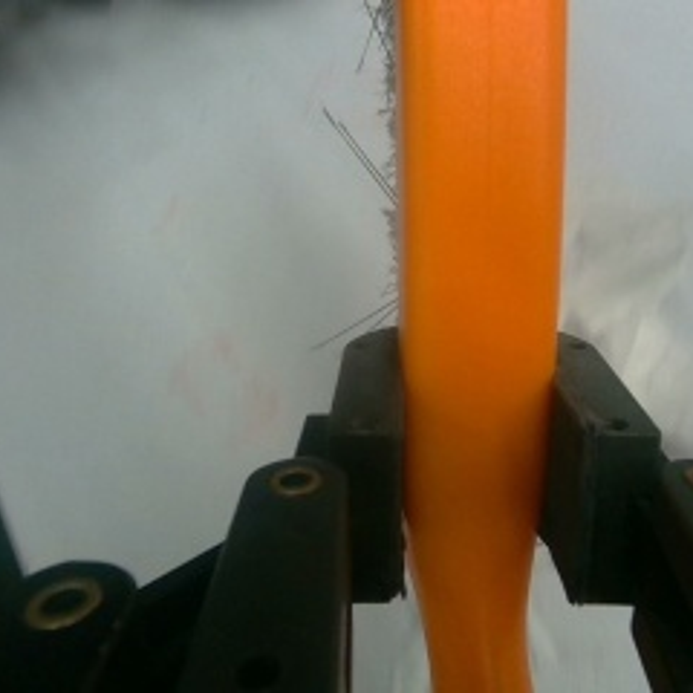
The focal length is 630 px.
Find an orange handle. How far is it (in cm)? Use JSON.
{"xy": [483, 47], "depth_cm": 8.0}
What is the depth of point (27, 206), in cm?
30.0
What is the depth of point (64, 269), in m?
0.283
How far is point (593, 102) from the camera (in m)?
0.282
